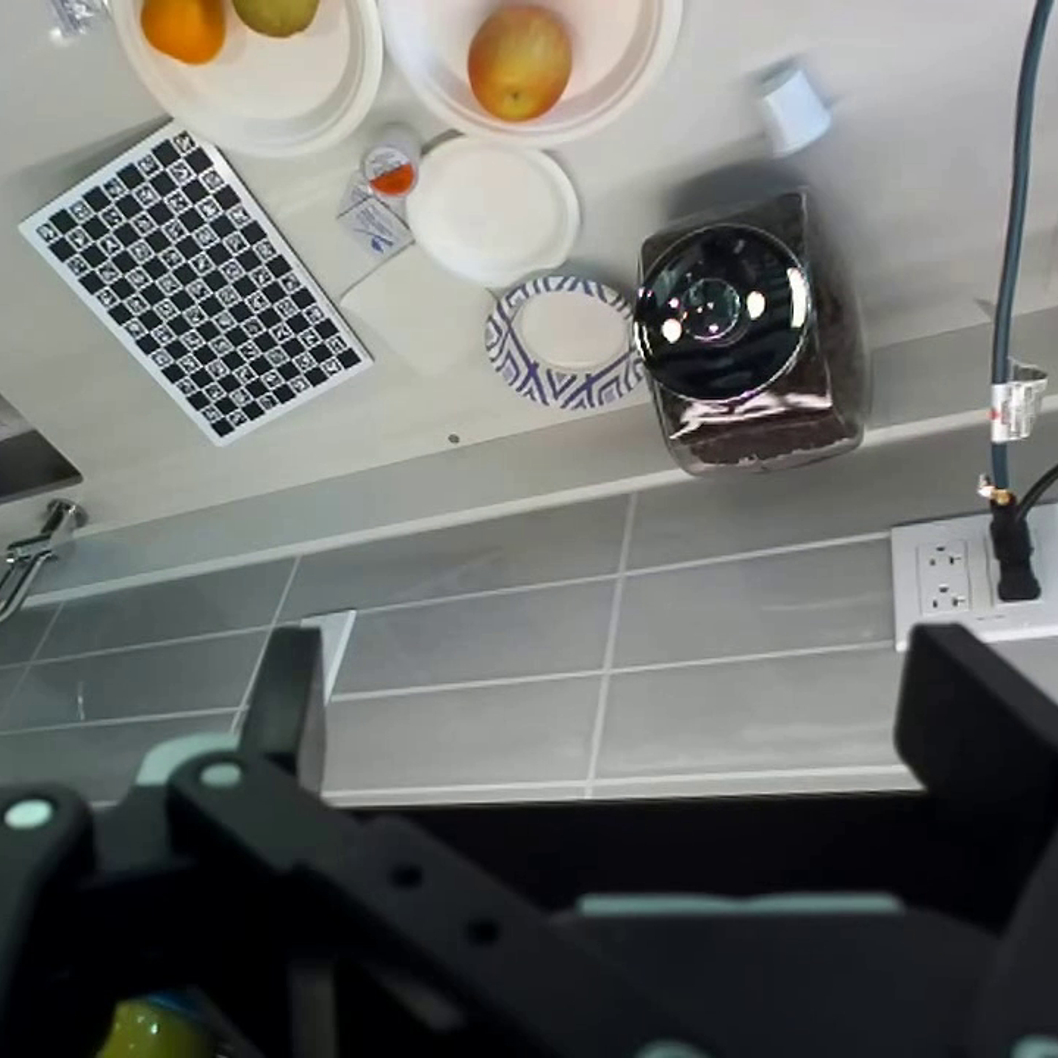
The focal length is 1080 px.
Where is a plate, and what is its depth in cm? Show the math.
Location: (275, 100)
Endpoints: (140, 78), (381, 78)
Span in pixels = 381 - 140 = 241 px
True span: about 19.5 cm
Distance = focal length * true span / span in pixels = 1080 * 19.5 / 241 = 87.4 cm
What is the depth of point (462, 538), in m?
1.041
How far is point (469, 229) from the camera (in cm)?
95.8
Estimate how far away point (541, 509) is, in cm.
100.9
